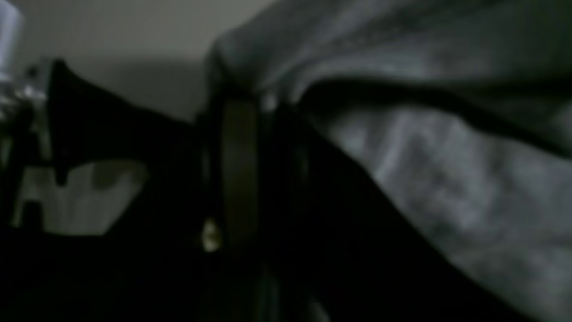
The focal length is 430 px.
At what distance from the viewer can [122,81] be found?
23.4 cm

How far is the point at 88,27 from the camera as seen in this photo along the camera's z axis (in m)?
0.246

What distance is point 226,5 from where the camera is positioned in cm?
22.1

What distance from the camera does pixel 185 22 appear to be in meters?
0.227

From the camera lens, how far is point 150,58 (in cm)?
23.0

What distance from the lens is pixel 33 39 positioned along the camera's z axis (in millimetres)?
257

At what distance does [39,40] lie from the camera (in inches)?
10.08

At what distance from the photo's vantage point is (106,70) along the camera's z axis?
0.238 m
